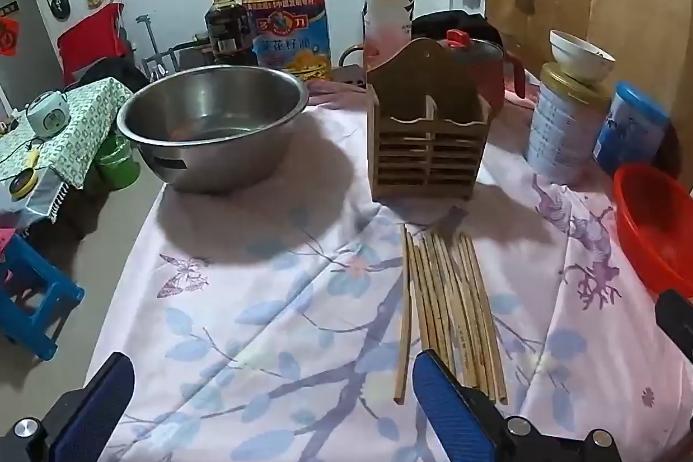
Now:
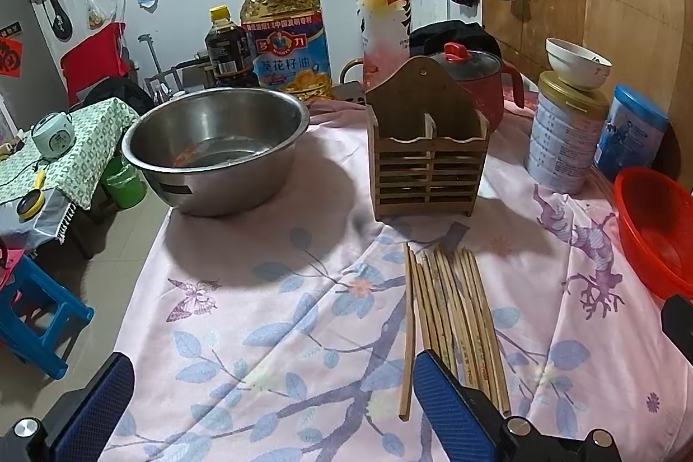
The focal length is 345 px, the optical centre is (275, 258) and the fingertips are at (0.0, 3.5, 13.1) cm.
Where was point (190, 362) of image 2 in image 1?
[181, 339]
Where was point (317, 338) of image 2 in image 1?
[312, 318]
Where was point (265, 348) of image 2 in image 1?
[258, 327]
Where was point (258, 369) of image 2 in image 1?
[250, 348]
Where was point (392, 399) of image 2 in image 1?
[387, 382]
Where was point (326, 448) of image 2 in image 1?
[319, 431]
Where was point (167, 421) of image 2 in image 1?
[156, 401]
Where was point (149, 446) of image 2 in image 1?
[137, 426]
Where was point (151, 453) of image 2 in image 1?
[139, 434]
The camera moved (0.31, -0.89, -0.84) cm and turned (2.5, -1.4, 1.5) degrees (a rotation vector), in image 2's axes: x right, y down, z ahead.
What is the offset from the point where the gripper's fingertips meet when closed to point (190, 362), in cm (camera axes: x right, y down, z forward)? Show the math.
In image 1: (181, 339)
Lens distortion: small
Without the rotation = (181, 339) rotated by (-2.5, 1.4, -1.5) degrees = (191, 357)
Disparity in y = 357 - 362 = -5 px, too small to triangulate
Depth ≈ 34.6 cm
Right of the camera ≈ -9.0 cm
Down from the camera ≈ 11.0 cm
Offset = (right, down, depth) - fingertips = (-9.0, 11.0, 34.6) - (0.0, 3.5, 13.1) = (-9.0, 7.5, 21.5) cm
Between the fingers? no
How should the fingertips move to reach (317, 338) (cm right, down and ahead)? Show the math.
In image 1: (312, 318)
Lens distortion: small
Without the rotation = (312, 318) rotated by (-2.5, 1.4, -1.5) degrees = (323, 333)
Disparity in x = 323 - 317 = 6 px, too small to triangulate
Depth ≈ 34.3 cm
Right of the camera ≈ 4.3 cm
Down from the camera ≈ 8.2 cm
Offset = (right, down, depth) - fingertips = (4.3, 8.2, 34.3) - (0.0, 3.5, 13.1) = (4.3, 4.7, 21.2) cm
Between the fingers? no
